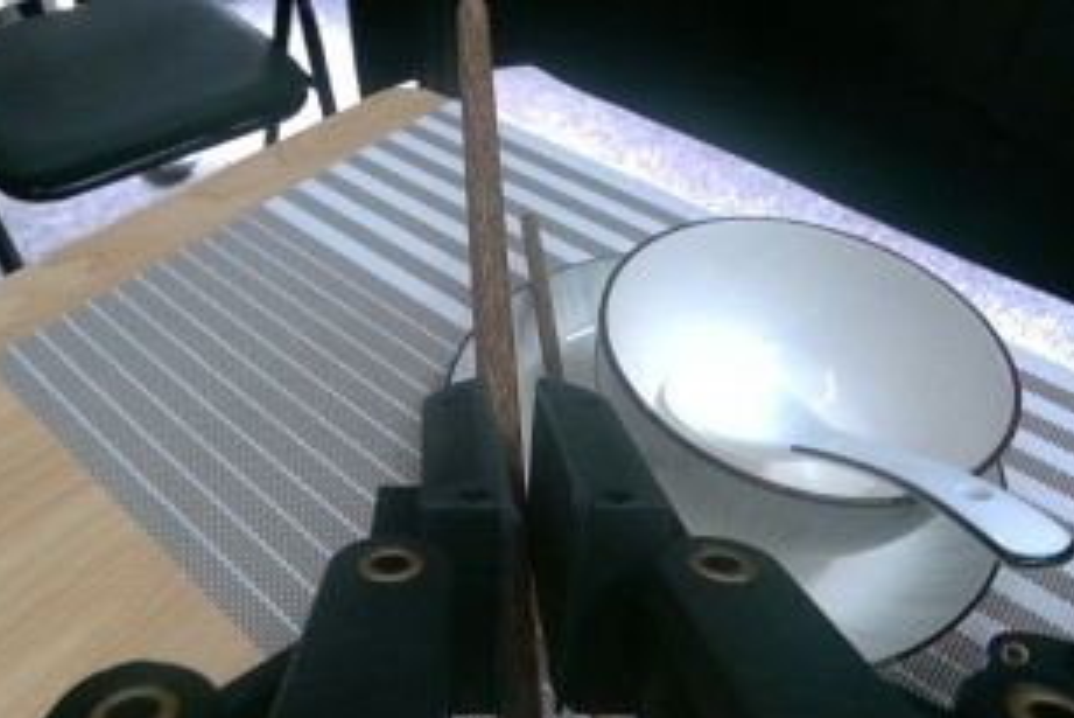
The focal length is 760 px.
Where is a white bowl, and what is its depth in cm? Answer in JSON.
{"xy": [767, 299], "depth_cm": 25.5}
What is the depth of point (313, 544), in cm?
25.9
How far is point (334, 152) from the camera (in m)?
0.426
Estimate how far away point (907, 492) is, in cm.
17.8
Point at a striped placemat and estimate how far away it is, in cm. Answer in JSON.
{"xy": [232, 380], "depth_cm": 31.0}
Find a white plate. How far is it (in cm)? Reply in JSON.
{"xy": [897, 590], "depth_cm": 22.8}
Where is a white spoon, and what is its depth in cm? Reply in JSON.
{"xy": [743, 411], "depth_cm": 25.0}
